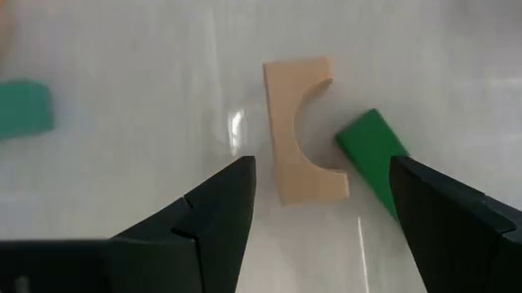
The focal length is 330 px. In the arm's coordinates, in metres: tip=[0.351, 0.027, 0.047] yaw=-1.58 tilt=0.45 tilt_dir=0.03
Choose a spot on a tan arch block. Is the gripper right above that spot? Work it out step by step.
Tan arch block: at (286, 131)
Spot straight below the gripper: (325, 168)
Gap right in the picture: about -0.017 m
Gap up in the picture: about 0.016 m
Picture right, in the arm's axes = (cos(yaw), sin(yaw)) = (cos(-1.58), sin(-1.58)) = (-0.009, -1.000)
Picture up, in the arm's axes = (-sin(yaw), cos(yaw)) = (1.000, -0.009)
Move = gap right * picture right + gap up * picture up = -0.017 * (-0.009, -1.000) + 0.016 * (1.000, -0.009) = (0.016, 0.017) m
Target = tip + move = (0.351, 0.027) + (0.016, 0.017) = (0.367, 0.044) m
Distance to move = sqrt(0.016^2 + 0.017^2) = 0.023 m
Lined up (within 0.02 m)? 0.023 >= 0.02, so no
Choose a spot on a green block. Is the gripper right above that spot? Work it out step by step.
Green block: at (375, 152)
Spot straight below the gripper: (325, 168)
Gap right in the picture: about 0.025 m
Gap up in the picture: about 0.007 m
Picture right, in the arm's axes = (cos(yaw), sin(yaw)) = (cos(-1.58), sin(-1.58)) = (-0.009, -1.000)
Picture up, in the arm's axes = (-sin(yaw), cos(yaw)) = (1.000, -0.009)
Move = gap right * picture right + gap up * picture up = 0.025 * (-0.009, -1.000) + 0.007 * (1.000, -0.009) = (0.007, -0.025) m
Target = tip + move = (0.351, 0.027) + (0.007, -0.025) = (0.358, 0.002) m
Distance to move = sqrt(0.007^2 + (-0.025)^2) = 0.026 m
Lined up (within 0.02 m)? 0.026 >= 0.02, so no
